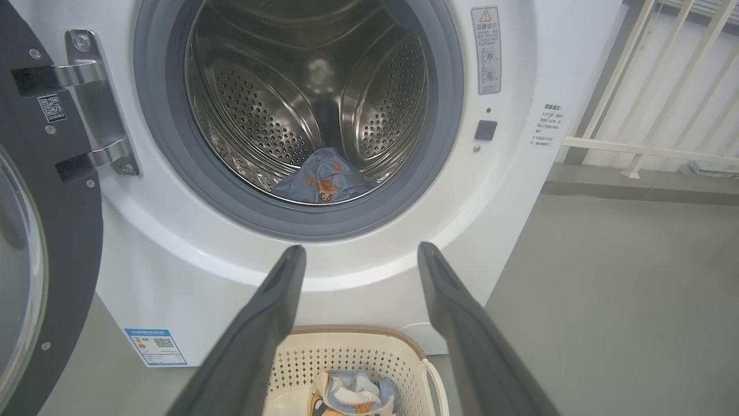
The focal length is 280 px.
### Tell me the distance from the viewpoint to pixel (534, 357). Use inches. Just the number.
21.6

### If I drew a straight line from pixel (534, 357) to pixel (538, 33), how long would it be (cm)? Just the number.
58.1

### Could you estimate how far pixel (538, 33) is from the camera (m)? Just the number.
0.250

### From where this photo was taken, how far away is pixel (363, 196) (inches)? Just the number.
15.4

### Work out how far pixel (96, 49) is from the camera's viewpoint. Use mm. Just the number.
221

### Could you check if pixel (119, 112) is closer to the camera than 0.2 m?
No.

